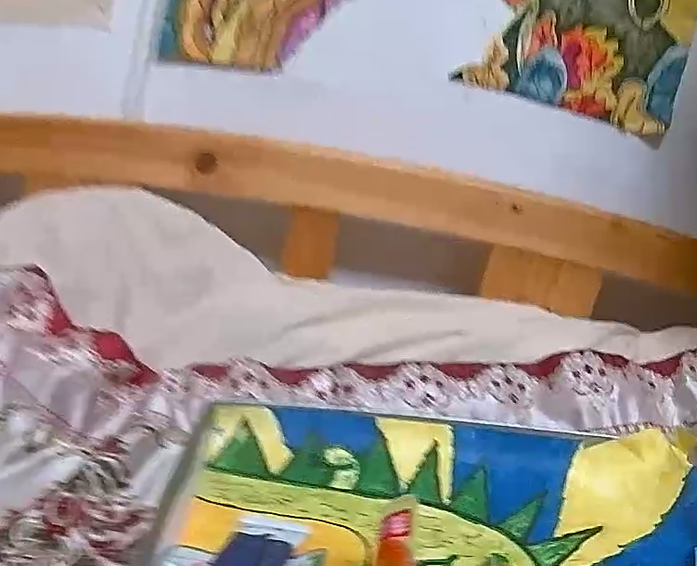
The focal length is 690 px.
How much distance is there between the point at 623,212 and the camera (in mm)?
694

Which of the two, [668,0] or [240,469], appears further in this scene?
[668,0]

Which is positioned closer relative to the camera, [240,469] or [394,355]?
[240,469]

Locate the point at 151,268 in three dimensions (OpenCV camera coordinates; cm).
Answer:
(-16.8, -1.7, 57.7)

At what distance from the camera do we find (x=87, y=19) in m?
0.63

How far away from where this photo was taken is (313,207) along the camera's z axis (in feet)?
2.06

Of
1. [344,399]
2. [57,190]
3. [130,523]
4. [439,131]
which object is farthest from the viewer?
[439,131]

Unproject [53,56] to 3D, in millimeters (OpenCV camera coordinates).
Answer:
(-300, -244, 636)

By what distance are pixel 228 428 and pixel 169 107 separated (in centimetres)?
34.7

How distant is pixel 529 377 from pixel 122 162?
40.9cm

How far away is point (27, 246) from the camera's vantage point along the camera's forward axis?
1.792 ft

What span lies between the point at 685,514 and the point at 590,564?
0.09m

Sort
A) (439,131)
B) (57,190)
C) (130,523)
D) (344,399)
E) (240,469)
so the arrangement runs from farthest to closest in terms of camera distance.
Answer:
(439,131), (57,190), (344,399), (240,469), (130,523)

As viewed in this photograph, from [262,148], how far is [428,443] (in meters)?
0.30

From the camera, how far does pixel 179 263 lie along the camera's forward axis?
0.58 metres

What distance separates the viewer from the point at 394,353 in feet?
1.82

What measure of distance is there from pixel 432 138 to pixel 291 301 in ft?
0.74

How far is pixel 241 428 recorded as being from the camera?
1.572 feet

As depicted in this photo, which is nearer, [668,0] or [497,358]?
[497,358]

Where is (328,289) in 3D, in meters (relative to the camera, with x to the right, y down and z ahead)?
(-0.018, 0.005, 0.598)

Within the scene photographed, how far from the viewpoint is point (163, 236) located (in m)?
0.59

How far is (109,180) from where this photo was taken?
0.61 meters

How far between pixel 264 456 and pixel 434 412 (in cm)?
13.3
